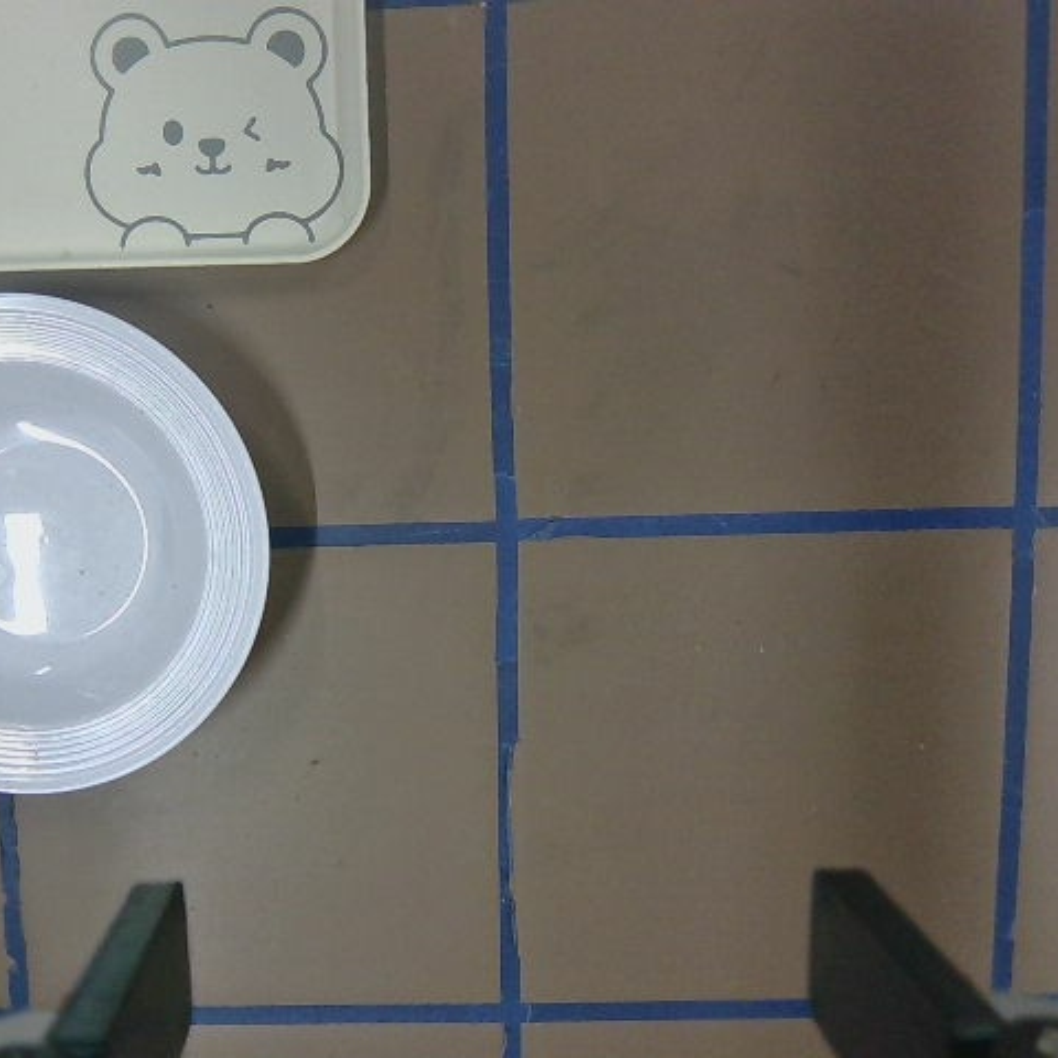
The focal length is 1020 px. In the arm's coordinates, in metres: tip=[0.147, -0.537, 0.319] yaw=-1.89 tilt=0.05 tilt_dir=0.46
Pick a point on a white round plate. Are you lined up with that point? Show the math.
White round plate: pixel (23, 538)
Going straight down, the gripper lands at: (471, 614)
Offset right in the image ≈ -0.208 m
Offset up in the image ≈ 0.040 m
Image right, in the arm's axes = (cos(yaw), sin(yaw)) = (cos(-1.89), sin(-1.89)) = (-0.314, -0.949)
Image up, in the arm's axes = (-sin(yaw), cos(yaw)) = (0.949, -0.314)
Move = offset right × image right + offset up × image up = -0.208 × (-0.314, -0.949) + 0.040 × (0.949, -0.314) = (0.103, 0.185) m
Target = tip + move = (0.147, -0.537) + (0.103, 0.185) = (0.250, -0.352) m
Distance to move = √(0.103² + 0.185²) = 0.212 m
Lined up (within 0.02 m)? 0.212 ≥ 0.02, so no
